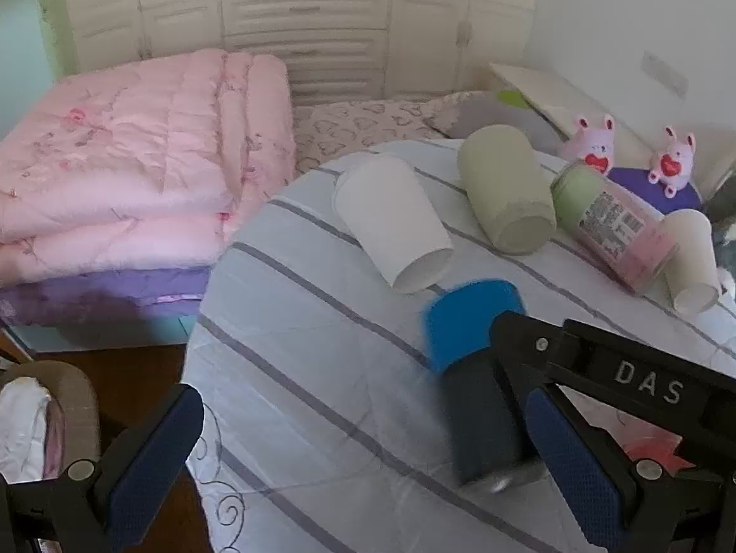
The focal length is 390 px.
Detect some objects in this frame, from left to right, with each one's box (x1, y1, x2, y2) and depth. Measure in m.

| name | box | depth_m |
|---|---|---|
| white cup | [333, 154, 454, 294] | 0.272 |
| pink rabbit figurine | [561, 114, 616, 175] | 0.613 |
| pink rabbit figurine | [648, 127, 695, 198] | 0.681 |

